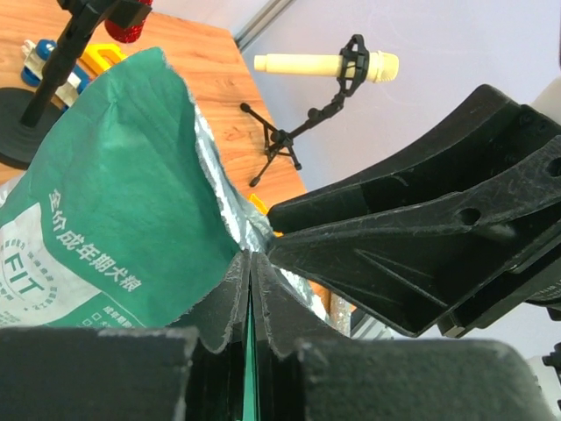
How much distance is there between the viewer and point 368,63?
619mm

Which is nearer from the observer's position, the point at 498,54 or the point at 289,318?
the point at 289,318

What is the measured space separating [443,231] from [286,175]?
2.276ft

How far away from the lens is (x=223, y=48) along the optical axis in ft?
2.796

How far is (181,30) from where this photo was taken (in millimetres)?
764

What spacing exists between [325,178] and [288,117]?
173mm

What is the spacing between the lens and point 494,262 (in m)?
0.150

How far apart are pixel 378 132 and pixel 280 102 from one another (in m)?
0.255

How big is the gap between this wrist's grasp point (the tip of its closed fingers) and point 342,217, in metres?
0.058

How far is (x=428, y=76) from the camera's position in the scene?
2.434 feet

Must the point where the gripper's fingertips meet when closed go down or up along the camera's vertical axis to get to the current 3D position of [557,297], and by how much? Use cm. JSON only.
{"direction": "down", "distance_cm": 2.2}

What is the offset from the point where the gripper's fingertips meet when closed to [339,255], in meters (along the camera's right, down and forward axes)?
(0.036, 0.000, 0.011)

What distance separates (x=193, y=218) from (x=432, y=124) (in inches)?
27.55

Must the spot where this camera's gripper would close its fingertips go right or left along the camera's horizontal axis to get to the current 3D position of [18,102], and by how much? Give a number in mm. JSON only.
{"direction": "left", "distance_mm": 307}

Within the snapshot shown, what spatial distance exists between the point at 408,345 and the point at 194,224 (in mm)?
132

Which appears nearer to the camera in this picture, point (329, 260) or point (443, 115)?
point (329, 260)

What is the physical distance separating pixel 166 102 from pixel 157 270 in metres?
0.068

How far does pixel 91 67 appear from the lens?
21.56 inches

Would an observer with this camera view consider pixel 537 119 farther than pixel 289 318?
Yes

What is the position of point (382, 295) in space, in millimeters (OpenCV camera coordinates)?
(46, 39, 175)

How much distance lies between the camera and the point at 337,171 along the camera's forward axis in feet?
2.874

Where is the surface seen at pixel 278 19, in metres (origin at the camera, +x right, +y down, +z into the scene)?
(-0.007, -0.449, 0.894)

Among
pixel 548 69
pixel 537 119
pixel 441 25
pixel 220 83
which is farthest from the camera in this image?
pixel 220 83

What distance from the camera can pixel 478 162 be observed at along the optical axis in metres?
0.179

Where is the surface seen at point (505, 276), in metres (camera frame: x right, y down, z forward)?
(0.091, 0.027, 0.158)

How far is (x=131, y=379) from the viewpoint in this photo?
0.100 feet

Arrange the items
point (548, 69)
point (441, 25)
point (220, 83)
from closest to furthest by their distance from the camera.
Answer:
point (548, 69) → point (441, 25) → point (220, 83)
